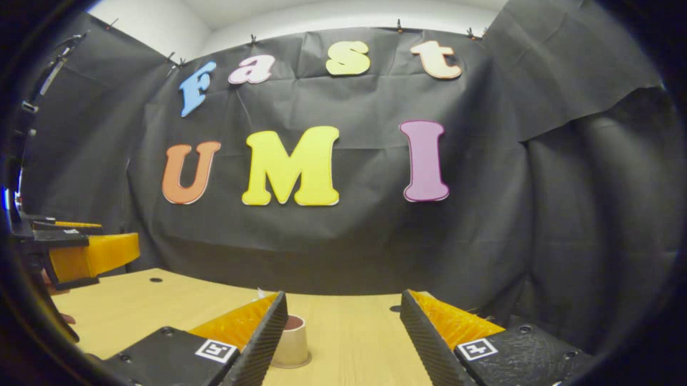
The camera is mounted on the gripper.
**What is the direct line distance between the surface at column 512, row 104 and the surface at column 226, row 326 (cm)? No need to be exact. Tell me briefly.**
Straight line: 112 cm.

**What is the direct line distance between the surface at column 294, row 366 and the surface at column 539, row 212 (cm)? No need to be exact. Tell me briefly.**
Straight line: 89 cm.

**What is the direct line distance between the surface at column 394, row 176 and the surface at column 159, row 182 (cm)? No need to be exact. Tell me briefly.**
Straight line: 109 cm.

